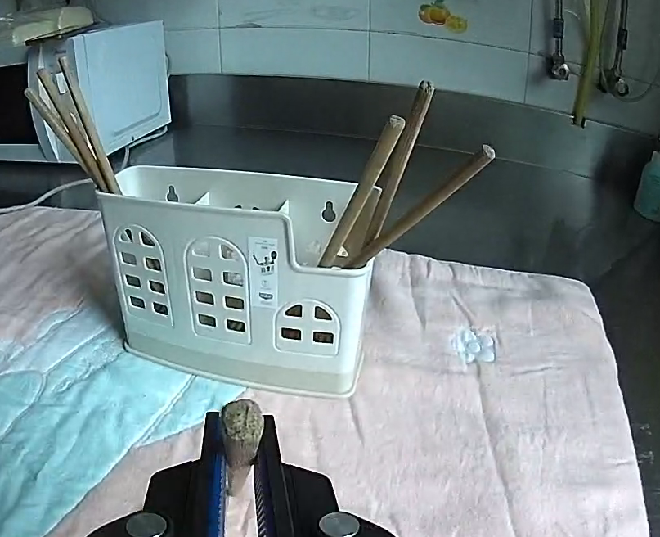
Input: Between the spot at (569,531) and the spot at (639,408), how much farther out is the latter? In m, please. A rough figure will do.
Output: About 0.12 m further away.
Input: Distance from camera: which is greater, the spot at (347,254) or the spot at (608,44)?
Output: The spot at (608,44), I'd say.
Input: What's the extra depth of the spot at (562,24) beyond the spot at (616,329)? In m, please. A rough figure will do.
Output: My estimate is 0.36 m.
